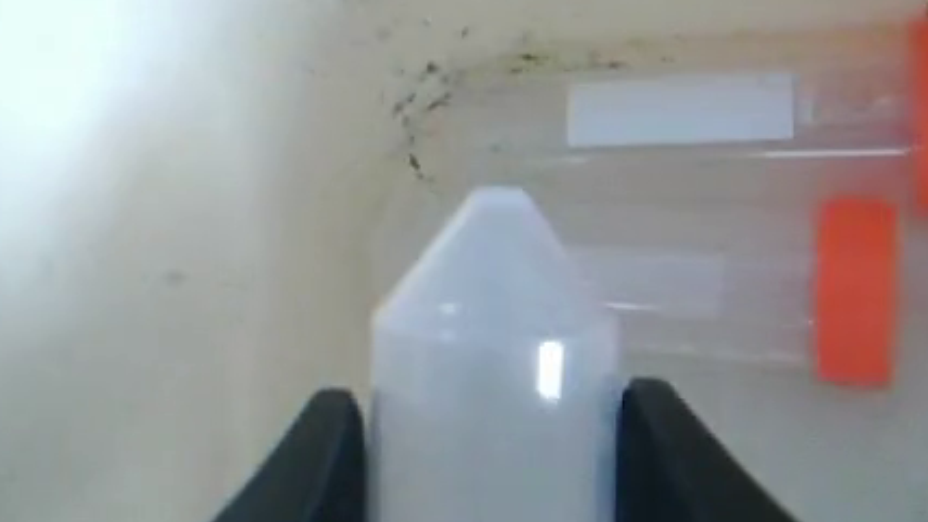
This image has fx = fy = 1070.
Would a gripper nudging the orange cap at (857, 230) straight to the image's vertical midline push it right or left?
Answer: Left.
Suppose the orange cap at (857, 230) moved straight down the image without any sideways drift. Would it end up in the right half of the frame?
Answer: Yes.
